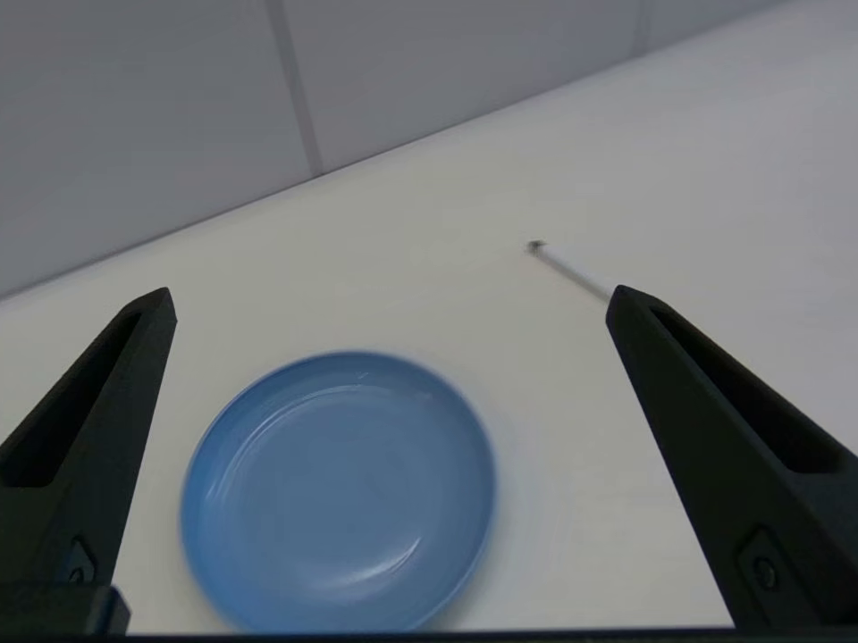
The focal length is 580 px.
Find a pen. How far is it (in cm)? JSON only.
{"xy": [569, 270], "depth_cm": 47.1}
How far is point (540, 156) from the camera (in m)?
0.580
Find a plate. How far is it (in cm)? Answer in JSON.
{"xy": [338, 488], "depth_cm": 37.7}
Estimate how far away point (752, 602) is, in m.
0.079
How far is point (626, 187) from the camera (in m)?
0.525
